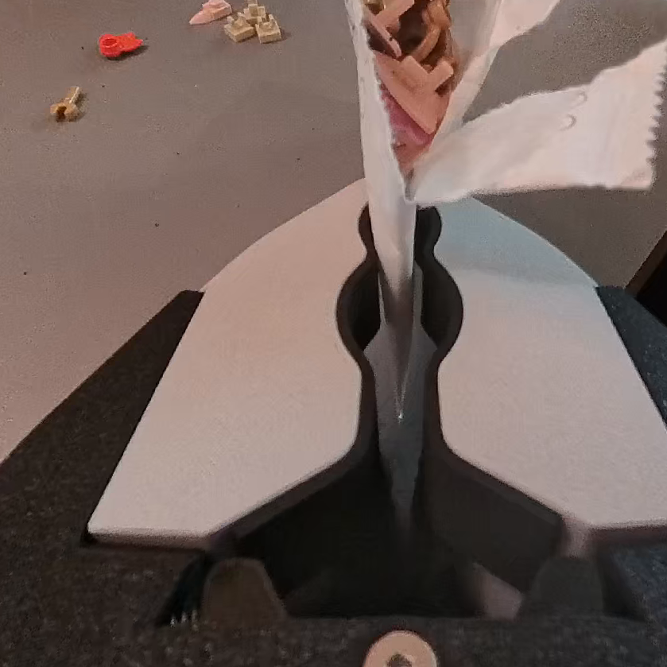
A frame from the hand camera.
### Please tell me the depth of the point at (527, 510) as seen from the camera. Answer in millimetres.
68 mm.

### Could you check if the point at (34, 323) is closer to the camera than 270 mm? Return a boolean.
True

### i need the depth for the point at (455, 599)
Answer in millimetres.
129 mm.

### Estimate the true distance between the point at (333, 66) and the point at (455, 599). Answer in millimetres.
167 mm.

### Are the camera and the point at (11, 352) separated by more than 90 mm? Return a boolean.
True

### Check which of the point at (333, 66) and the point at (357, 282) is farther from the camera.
The point at (333, 66).

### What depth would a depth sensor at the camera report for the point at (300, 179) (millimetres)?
186 mm.

